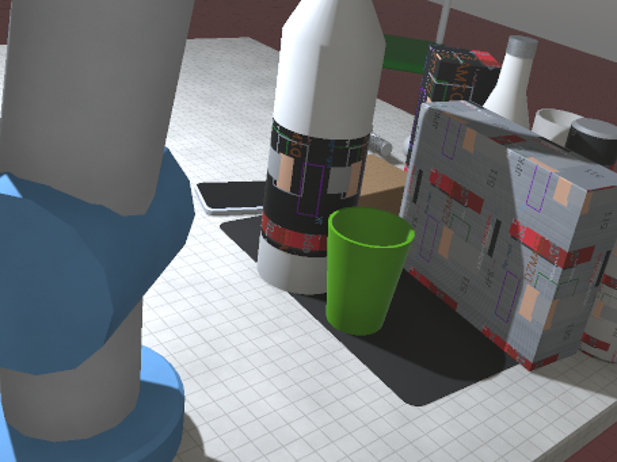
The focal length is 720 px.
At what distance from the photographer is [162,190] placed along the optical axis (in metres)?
0.425

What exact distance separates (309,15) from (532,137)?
223 millimetres

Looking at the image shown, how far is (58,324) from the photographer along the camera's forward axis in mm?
377

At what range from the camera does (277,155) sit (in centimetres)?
63.0

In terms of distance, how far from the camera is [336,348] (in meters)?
0.607

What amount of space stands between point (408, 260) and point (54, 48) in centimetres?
46.6

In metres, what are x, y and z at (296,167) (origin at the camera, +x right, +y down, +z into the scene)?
(-0.010, -0.055, 0.619)

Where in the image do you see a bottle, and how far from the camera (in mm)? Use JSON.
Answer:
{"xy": [320, 119], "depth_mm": 595}

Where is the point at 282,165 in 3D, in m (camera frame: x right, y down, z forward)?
(-0.022, -0.057, 0.627)

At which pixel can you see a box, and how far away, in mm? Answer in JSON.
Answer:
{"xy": [510, 228], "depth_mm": 600}

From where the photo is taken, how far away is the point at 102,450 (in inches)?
17.25

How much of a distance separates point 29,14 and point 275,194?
13.18 inches

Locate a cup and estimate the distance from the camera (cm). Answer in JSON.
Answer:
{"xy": [364, 266], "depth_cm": 58.5}

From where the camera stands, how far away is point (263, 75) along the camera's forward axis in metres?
1.296

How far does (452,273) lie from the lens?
0.673 metres

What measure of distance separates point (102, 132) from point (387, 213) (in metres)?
0.330

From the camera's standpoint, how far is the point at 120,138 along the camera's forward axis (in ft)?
1.173
